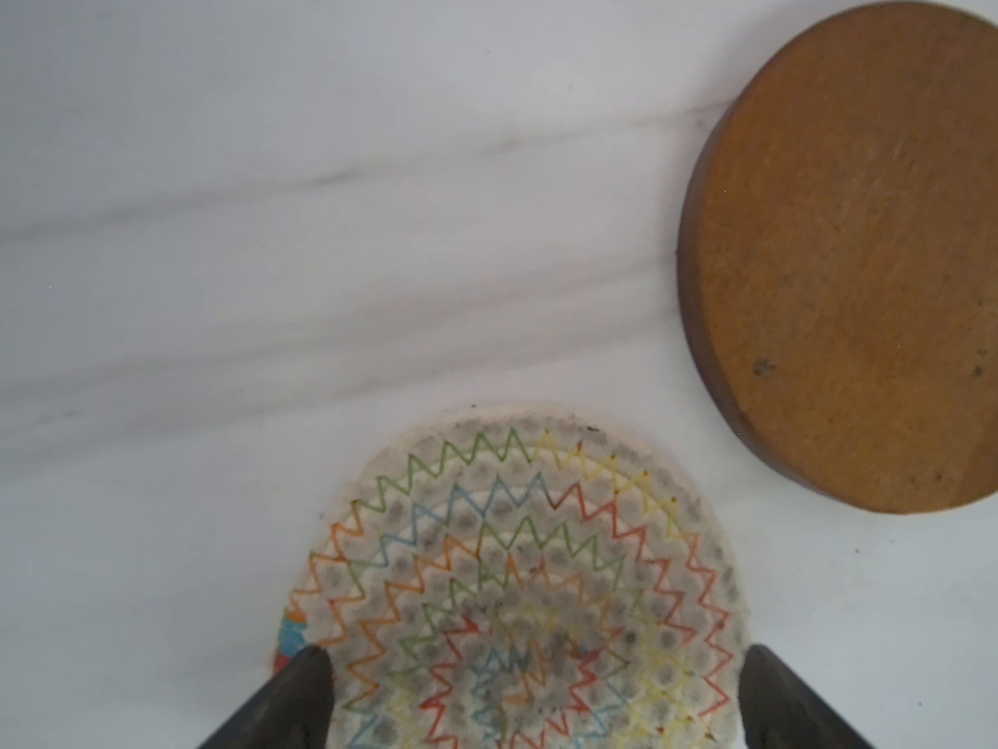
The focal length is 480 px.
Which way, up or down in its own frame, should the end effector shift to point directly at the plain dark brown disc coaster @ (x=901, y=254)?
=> Up.
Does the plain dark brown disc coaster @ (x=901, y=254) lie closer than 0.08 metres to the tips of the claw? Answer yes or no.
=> No.
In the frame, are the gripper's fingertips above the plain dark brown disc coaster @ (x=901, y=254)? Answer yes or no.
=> No.
